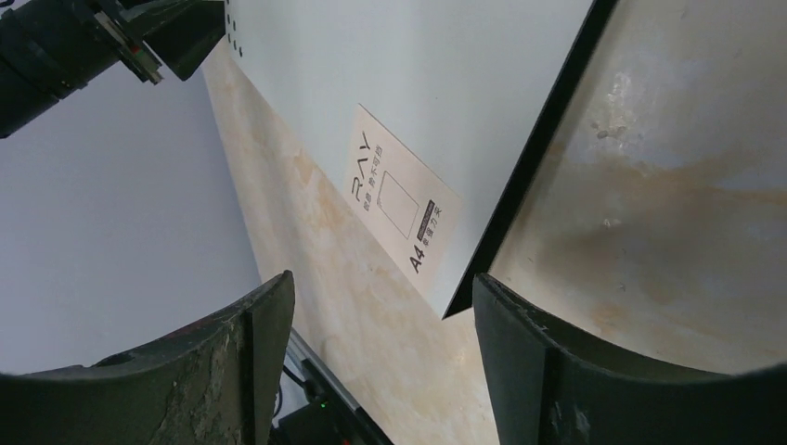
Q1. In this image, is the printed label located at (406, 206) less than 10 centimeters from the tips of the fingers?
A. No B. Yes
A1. B

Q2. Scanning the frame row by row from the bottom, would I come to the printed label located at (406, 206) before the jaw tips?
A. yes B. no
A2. B

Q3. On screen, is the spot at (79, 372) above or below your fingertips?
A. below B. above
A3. A

